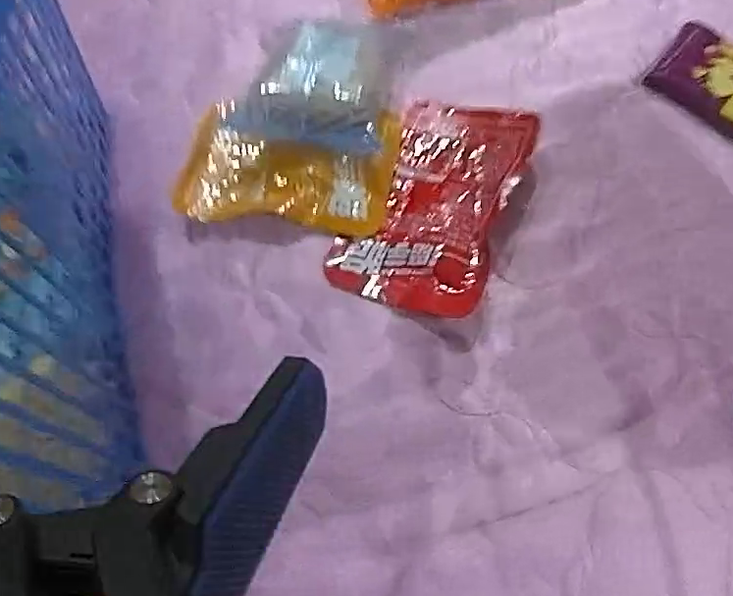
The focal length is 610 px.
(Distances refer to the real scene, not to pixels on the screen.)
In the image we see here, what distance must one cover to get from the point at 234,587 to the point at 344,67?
190 mm

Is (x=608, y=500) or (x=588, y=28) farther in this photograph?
(x=588, y=28)

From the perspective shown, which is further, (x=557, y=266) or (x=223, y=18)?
(x=223, y=18)

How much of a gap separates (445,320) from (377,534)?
7.4cm

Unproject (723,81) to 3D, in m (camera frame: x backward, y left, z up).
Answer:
(-0.213, -0.151, 0.092)

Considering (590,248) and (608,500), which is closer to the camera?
(608,500)

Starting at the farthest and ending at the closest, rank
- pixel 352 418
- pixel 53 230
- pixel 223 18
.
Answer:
pixel 223 18 → pixel 352 418 → pixel 53 230

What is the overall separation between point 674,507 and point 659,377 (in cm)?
4.4

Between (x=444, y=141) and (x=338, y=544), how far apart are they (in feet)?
0.49

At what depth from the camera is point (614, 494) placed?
171 mm

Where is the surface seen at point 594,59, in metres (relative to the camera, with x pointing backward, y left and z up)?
(-0.229, -0.095, 0.101)

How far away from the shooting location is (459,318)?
0.20m

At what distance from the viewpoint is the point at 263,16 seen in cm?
26.5

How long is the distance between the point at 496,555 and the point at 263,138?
17.0cm

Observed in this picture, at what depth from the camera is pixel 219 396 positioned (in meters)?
0.20

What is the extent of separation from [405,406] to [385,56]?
135 millimetres

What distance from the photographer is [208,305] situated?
215 mm

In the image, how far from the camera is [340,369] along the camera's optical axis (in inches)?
7.85

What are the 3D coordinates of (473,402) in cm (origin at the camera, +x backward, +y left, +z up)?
(-18.9, -3.3, -3.3)

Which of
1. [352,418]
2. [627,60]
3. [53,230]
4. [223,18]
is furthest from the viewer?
[223,18]

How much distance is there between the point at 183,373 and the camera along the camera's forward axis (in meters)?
0.21

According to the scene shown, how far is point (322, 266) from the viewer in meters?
0.21

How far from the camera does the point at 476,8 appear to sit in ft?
0.81
